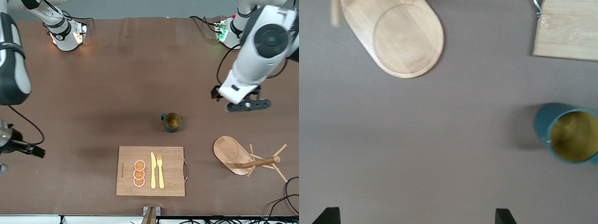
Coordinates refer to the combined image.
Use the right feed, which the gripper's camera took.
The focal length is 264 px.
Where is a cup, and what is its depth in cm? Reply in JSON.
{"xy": [571, 135], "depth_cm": 46.3}
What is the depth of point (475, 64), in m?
0.470
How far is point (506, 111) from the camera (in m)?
0.480
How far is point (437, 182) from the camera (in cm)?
52.9
